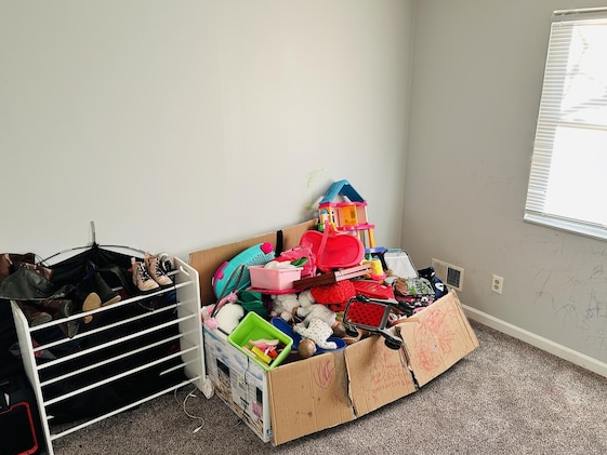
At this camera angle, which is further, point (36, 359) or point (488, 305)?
point (488, 305)

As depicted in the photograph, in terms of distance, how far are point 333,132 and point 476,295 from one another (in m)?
1.31

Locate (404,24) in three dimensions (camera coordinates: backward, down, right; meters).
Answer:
(-3.01, -1.22, 0.61)

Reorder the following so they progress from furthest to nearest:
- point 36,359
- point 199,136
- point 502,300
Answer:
point 502,300 → point 199,136 → point 36,359

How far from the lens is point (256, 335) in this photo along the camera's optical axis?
2220 millimetres

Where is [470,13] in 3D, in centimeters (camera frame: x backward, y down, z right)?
(-272, -116, 90)

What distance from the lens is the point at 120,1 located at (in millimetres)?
2022

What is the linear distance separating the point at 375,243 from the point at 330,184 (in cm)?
60

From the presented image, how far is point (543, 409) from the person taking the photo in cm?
228

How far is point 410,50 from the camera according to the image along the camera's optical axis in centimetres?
308

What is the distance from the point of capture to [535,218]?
2.65 m

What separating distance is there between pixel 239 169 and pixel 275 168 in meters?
0.23

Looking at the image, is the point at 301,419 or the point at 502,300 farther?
the point at 502,300

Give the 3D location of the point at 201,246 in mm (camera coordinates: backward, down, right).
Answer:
(-2522, 100, -519)

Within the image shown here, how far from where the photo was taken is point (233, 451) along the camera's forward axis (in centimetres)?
202

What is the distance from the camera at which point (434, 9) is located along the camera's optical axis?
9.52ft

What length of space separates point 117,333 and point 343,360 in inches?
38.5

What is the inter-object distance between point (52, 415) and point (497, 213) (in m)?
2.43

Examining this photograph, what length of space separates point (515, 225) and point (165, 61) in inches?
78.4

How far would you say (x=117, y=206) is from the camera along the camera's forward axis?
2.20 m

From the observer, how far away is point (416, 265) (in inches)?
132

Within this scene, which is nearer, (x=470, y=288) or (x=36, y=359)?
(x=36, y=359)

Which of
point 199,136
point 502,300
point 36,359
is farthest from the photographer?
point 502,300
